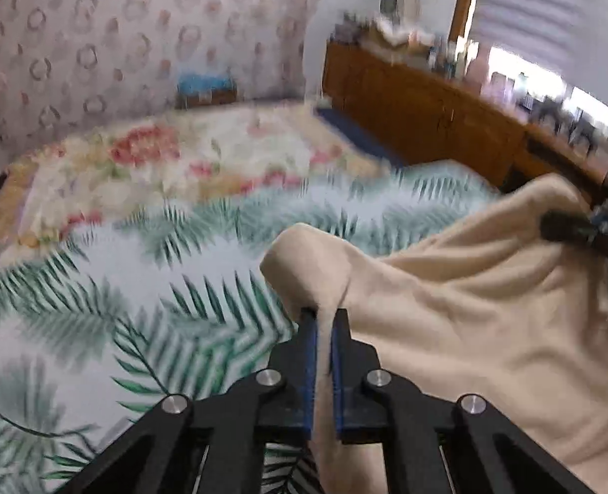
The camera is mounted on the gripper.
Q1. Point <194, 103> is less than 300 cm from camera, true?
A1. Yep.

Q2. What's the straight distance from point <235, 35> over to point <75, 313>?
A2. 1894 mm.

